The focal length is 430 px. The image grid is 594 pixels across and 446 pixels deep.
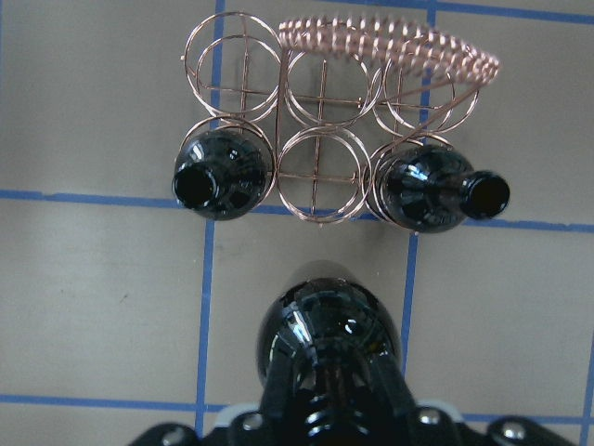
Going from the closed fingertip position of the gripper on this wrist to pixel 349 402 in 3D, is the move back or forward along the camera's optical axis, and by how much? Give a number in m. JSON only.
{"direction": "back", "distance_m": 0.034}

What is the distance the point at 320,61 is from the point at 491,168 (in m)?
0.235

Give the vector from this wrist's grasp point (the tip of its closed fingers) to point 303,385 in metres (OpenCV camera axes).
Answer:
(-0.011, -0.008, -0.024)

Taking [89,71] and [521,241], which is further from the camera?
[521,241]

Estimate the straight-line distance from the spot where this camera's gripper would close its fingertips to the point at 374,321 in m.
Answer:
0.048

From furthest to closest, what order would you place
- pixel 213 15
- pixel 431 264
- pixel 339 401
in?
1. pixel 431 264
2. pixel 213 15
3. pixel 339 401

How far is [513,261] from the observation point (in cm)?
51.6

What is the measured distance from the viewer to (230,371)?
0.516m

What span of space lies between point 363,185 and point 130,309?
1.009ft

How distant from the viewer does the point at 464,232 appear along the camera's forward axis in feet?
1.676

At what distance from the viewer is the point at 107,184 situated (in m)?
0.492

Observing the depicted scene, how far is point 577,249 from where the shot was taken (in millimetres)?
518

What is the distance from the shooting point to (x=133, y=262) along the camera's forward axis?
0.501 metres

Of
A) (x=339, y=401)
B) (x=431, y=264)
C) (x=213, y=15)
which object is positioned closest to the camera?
(x=339, y=401)

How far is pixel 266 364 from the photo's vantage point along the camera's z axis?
193mm

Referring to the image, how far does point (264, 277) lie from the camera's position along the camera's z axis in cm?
50.7

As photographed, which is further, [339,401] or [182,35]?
[182,35]

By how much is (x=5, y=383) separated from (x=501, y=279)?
0.608 metres

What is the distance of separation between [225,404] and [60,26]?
475 millimetres

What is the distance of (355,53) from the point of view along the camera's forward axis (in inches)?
7.08

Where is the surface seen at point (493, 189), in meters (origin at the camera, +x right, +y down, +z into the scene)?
(0.109, -0.018, 0.246)

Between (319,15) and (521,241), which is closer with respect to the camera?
(319,15)

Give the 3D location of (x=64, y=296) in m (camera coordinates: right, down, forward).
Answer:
(-0.279, 0.090, 0.501)

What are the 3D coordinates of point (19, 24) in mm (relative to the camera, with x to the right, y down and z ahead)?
(-315, -218, 473)

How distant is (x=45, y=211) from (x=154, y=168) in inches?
5.34

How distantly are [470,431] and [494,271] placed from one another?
0.453 meters

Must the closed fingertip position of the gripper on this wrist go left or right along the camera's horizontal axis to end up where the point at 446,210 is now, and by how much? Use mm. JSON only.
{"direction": "right", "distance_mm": 86}
